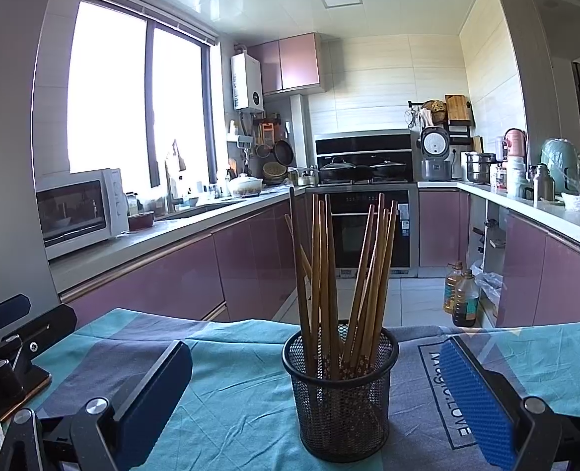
> Guess how far the surface at (323, 0) is from the lens. Report lengths in metres. No need to be exact.
roughly 1.8 metres
> Guess how far the surface at (207, 122) is from the lens. Report lengths in metres. No need to be exact.
roughly 2.3 metres
> Guess how far the surface at (242, 61) is from the lens. Report lengths in metres. No need to be exact.
roughly 2.3 metres
> Guess how far the surface at (476, 118) is from the lens. Report lengths in metres. No need to be exact.
roughly 2.2 metres
> Guess how far the surface at (265, 192) is from the lens. Report lengths in metres. No need to be exact.
roughly 2.3 metres
> Guess how far the surface at (124, 100) is from the lens. Report lengths in metres. No need to be exact.
roughly 1.5 metres
